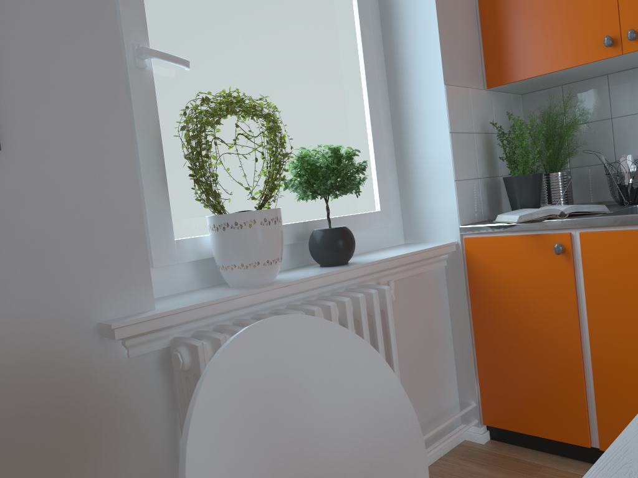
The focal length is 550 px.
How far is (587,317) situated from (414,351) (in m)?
0.60

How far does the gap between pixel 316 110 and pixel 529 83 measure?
98cm

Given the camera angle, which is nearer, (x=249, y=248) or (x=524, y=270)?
(x=249, y=248)

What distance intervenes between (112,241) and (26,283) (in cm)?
20

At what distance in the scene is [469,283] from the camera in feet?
7.06

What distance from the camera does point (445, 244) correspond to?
2.11 meters

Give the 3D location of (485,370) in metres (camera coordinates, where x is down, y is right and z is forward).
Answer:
(0.54, 0.71, 2.14)

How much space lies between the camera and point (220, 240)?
1512 millimetres

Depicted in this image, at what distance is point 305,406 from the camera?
27.6 inches

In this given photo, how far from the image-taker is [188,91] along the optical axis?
1.63m

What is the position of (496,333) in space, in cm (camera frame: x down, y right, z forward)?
(38, 74, 209)

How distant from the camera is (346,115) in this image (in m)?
2.11

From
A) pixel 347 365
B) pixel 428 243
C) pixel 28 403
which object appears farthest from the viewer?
pixel 428 243

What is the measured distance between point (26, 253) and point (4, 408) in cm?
31

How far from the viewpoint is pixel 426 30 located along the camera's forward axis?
2.16 metres

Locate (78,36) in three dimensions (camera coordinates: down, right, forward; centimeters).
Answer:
(-44, -50, 124)

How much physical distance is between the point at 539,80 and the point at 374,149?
0.76 metres

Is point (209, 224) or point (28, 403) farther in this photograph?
point (209, 224)

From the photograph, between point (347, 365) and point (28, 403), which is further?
point (28, 403)

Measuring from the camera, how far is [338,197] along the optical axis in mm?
1867

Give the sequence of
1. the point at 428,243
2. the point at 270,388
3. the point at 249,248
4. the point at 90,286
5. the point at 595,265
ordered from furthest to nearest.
1. the point at 428,243
2. the point at 595,265
3. the point at 249,248
4. the point at 90,286
5. the point at 270,388

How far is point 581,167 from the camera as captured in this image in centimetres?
244

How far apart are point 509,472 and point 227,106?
1.57m
